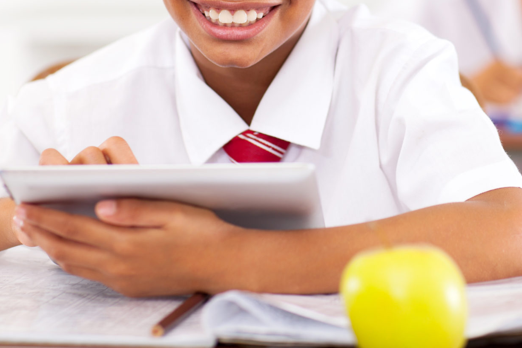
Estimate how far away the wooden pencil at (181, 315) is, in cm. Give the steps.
Edge pixels: (152, 335), (204, 293)
Physical span parallel to the image plane ≈ 4.0 cm
Apparent span = √((204 − 152)² + (335 − 293)²) = 67 px
Focal length ≈ 2950 px
Depth = focal length × physical span ÷ apparent span = 2950 × 4.0 ÷ 67 = 176.1 cm
